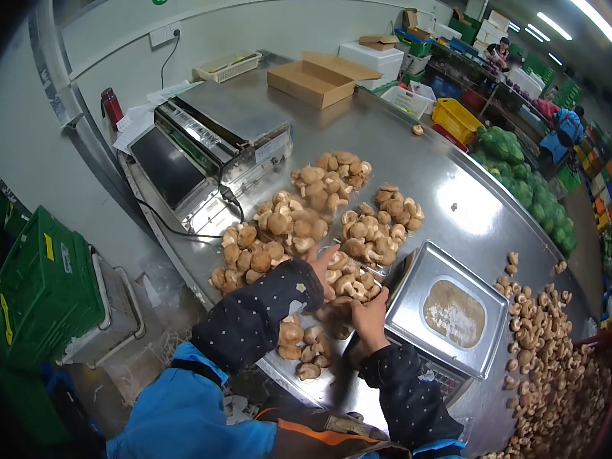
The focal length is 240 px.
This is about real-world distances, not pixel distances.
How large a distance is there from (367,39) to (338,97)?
5.062ft

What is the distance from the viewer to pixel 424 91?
238.5 cm

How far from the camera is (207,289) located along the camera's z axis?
0.558m

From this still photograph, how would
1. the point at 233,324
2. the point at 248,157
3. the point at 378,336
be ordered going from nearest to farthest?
the point at 233,324 < the point at 378,336 < the point at 248,157

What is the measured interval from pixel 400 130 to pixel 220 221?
870mm

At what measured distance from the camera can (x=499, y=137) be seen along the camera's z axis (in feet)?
5.182

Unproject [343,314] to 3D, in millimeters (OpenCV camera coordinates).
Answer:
(81, 189, 493)

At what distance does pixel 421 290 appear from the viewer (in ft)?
1.551

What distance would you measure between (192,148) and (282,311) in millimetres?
562

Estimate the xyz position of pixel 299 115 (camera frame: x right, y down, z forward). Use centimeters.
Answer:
(-3.8, -54.9, 104.7)

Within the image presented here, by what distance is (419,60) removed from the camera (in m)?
2.279

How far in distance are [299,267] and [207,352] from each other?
196 millimetres

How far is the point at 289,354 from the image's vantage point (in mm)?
458

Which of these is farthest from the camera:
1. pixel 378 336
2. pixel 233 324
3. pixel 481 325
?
pixel 481 325

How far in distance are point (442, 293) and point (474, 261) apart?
0.296m

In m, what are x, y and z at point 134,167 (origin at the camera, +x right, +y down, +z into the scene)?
(-0.694, -0.240, 0.736)

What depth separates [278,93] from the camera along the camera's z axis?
105.0 centimetres

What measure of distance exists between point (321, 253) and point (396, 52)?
8.258 feet

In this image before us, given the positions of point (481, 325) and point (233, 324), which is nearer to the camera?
point (233, 324)

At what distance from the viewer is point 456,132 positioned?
2.211 metres

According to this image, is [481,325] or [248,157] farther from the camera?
[248,157]

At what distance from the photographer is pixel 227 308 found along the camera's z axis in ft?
1.021
